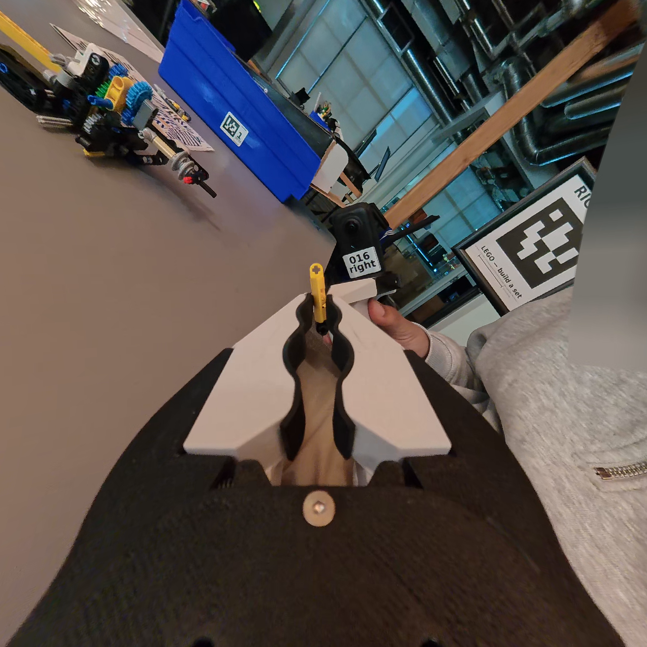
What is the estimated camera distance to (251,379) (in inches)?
3.26

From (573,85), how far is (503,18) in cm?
169.4

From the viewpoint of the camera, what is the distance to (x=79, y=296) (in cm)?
13.5

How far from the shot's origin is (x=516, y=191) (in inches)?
181.70

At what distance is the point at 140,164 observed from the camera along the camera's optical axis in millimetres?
235

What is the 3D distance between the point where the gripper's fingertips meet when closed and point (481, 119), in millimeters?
4891

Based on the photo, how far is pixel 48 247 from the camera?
0.453 ft

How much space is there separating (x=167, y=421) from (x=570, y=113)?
364.6 cm

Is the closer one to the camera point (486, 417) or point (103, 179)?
point (103, 179)

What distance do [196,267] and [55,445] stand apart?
0.148 meters

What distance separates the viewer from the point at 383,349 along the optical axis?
95 millimetres

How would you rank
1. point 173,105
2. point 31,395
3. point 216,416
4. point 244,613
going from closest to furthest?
point 244,613 < point 216,416 < point 31,395 < point 173,105

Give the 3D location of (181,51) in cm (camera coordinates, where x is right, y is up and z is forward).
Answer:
(-21.3, 40.8, 40.7)

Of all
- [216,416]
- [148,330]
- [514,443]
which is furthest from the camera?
[514,443]

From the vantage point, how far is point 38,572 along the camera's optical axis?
0.079 metres

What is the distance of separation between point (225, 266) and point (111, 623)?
23.7 centimetres

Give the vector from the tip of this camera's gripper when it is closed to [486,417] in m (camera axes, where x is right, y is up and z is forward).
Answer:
(0.148, -0.099, 0.093)

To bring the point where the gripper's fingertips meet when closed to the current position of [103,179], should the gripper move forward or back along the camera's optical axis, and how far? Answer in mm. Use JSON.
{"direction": "forward", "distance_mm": 44}

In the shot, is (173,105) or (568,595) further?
(173,105)

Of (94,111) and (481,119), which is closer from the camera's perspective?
(94,111)

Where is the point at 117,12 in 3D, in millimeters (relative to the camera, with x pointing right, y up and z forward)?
(-346, 522, 456)

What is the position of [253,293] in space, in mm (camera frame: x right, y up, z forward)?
(-65, 28, 254)

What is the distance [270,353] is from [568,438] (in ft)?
0.683

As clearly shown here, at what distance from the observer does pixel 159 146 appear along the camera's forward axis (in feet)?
0.699

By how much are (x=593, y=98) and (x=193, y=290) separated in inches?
133.17

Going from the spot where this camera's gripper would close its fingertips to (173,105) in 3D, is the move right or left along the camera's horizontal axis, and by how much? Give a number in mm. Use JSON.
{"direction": "left", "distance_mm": 210}

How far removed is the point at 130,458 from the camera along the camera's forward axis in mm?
62
